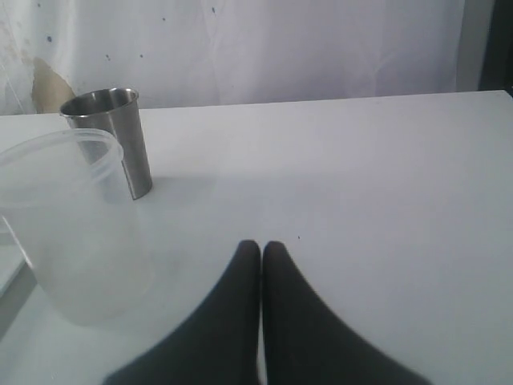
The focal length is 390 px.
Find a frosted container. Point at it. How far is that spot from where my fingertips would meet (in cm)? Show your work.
Where the fingertips would meet: at (260, 287), depth ≈ 12.0 cm
Frosted container: at (68, 208), depth ≈ 24.9 cm
Ahead = object depth - fingertip depth = 24.9 - 12.0 = 12.9 cm
Right of the fingertips ≈ -11.8 cm
Down from the fingertips ≈ -1.4 cm
Straight-line distance = √(ahead² + right² + down²) = √(12.9² + (-11.8)² + (-1.4)²) = 17.5 cm
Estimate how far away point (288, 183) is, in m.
0.47
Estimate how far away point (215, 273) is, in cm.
35.2
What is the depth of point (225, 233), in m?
0.40
